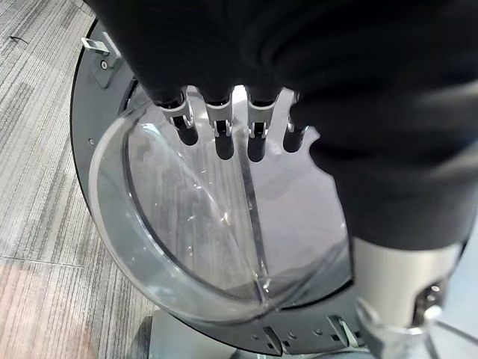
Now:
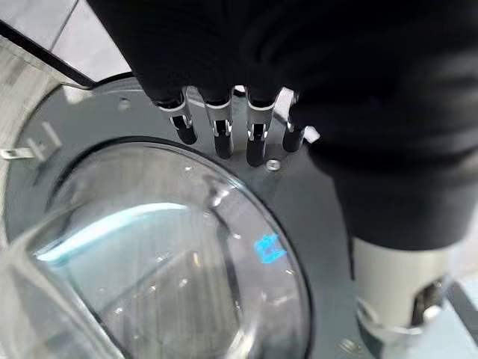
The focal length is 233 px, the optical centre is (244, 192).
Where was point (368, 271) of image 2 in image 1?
on the gripper
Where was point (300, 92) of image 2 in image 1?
on the gripper
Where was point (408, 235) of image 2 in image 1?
on the gripper
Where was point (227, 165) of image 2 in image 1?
hidden
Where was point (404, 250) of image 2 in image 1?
on the gripper
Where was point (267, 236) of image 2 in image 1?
hidden
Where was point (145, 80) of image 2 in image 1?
on the gripper
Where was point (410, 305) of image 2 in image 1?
on the gripper
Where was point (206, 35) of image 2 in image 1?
on the gripper
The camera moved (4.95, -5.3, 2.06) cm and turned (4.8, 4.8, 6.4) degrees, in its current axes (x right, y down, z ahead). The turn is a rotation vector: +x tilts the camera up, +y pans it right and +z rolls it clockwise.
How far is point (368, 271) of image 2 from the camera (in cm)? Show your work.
Match in image 1: it moves with the camera, so can't triangulate
Depth ≈ 8.5 cm
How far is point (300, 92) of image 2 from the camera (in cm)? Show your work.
Match in image 1: it moves with the camera, so can't triangulate
Depth ≈ 6.4 cm
